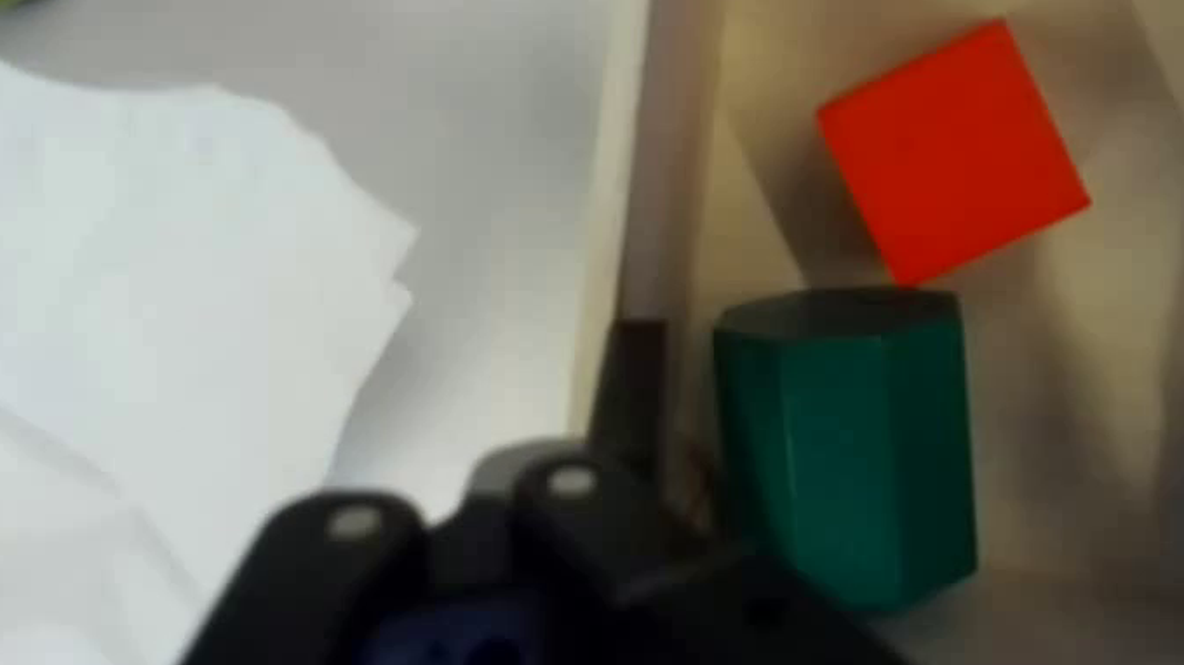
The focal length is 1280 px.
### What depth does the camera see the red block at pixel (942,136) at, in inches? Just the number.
7.6

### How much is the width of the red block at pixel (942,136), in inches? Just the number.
1.2

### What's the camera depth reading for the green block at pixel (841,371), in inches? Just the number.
7.1

